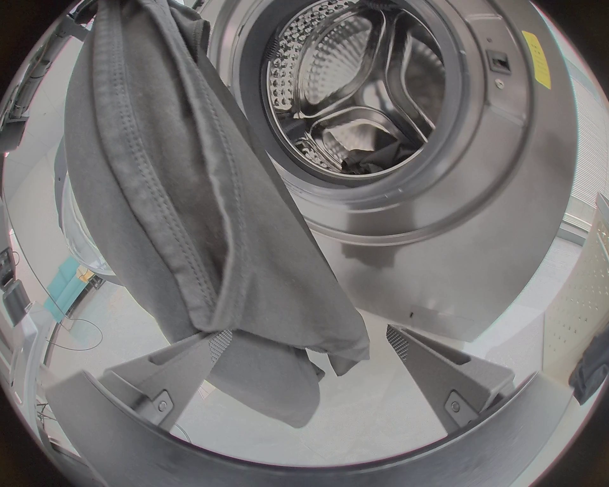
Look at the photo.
1. What depth does the camera see pixel <410, 106> at?
~10.7 in
2. What depth does the camera see pixel <401, 371> at?
~9.9 in
3. What depth does the camera see pixel <252, 106> at?
~8.9 in
4. What depth does the camera see pixel <429, 305> at?
~9.6 in
5. What depth does the camera see pixel <381, 364> at?
~10.9 in
6. What depth does the camera see pixel <316, 102> at?
~15.8 in
7. How far would I have to move to get from pixel <381, 364> to pixel <308, 135> in a straight line?
~25.6 in
8. Say the depth of pixel <308, 135>.
~18.6 in
